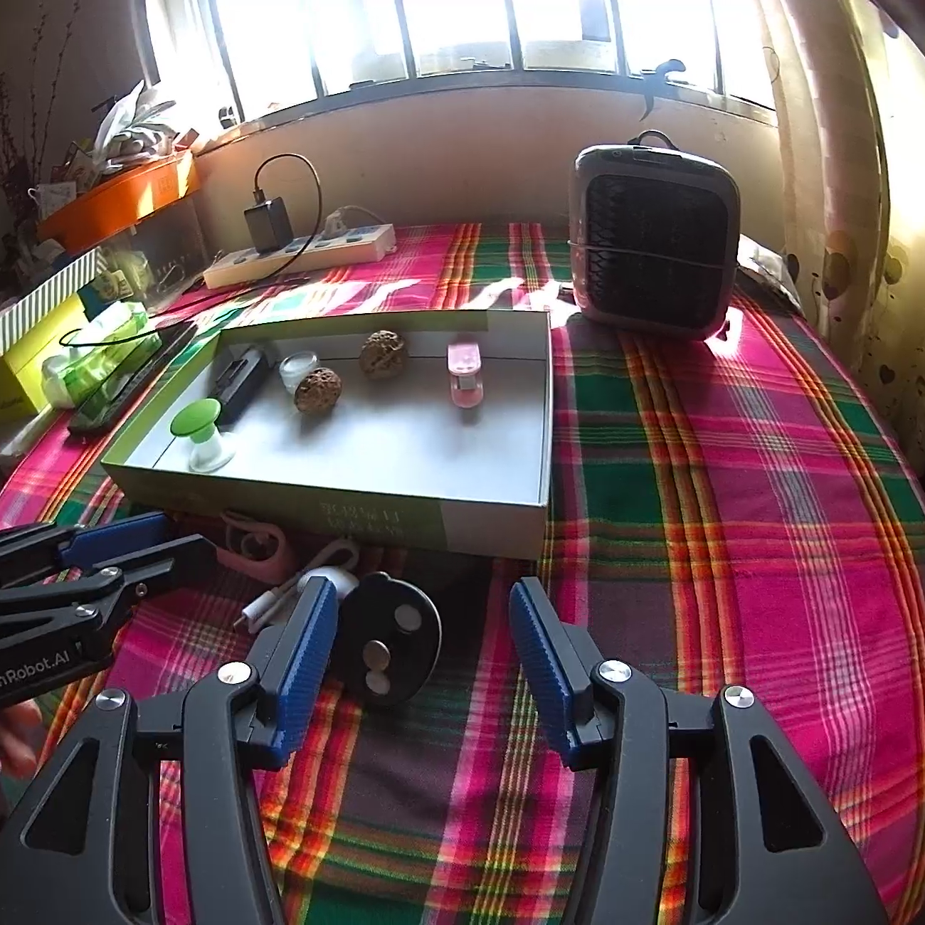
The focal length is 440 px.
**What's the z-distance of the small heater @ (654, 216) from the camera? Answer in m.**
0.205 meters.

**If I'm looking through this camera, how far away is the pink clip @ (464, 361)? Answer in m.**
0.229 meters.

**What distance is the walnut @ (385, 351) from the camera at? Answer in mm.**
251 millimeters.

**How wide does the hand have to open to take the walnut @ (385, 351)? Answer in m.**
0.027 meters.

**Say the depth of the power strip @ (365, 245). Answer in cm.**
42.6 centimeters.

